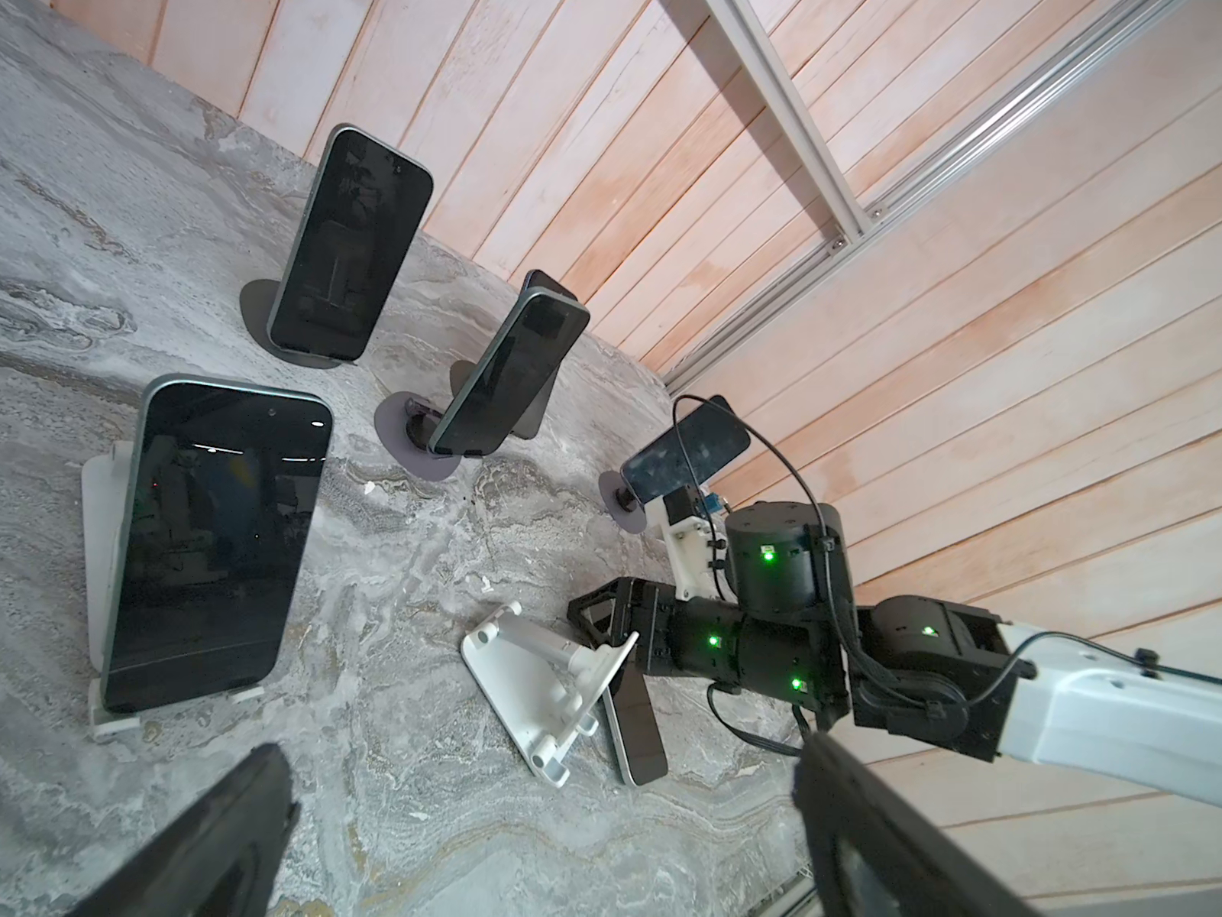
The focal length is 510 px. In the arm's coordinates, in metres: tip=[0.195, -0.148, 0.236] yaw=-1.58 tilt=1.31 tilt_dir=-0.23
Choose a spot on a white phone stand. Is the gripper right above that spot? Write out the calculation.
White phone stand: at (544, 711)
Where the gripper would land: (192, 909)
Error right in the image ≈ 0.191 m
Error up in the image ≈ 0.120 m
Image right, in the arm's axes = (cos(yaw), sin(yaw)) = (cos(-1.58), sin(-1.58)) = (-0.009, -1.000)
Image up, in the arm's axes = (-sin(yaw), cos(yaw)) = (1.000, -0.009)
Move = error right × image right + error up × image up = 0.191 × (-0.009, -1.000) + 0.120 × (1.000, -0.009) = (0.118, -0.192) m
Target = tip + move = (0.195, -0.148) + (0.118, -0.192) = (0.313, -0.340) m
Distance to move = √(0.118² + (-0.192)²) = 0.225 m
Lined up (within 0.02 m)? 0.225 ≥ 0.02, so no
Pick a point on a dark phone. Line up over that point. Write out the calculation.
Dark phone: at (544, 326)
Where the gripper would land: (192, 909)
Error right in the image ≈ 0.061 m
Error up in the image ≈ 0.293 m
Image right, in the arm's axes = (cos(yaw), sin(yaw)) = (cos(-1.58), sin(-1.58)) = (-0.009, -1.000)
Image up, in the arm's axes = (-sin(yaw), cos(yaw)) = (1.000, -0.009)
Move = error right × image right + error up × image up = 0.061 × (-0.009, -1.000) + 0.293 × (1.000, -0.009) = (0.292, -0.064) m
Target = tip + move = (0.195, -0.148) + (0.292, -0.064) = (0.487, -0.212) m
Distance to move = √(0.292² + (-0.064)²) = 0.299 m
Lined up to begin with (within 0.02 m)? 0.299 ≥ 0.02, so no
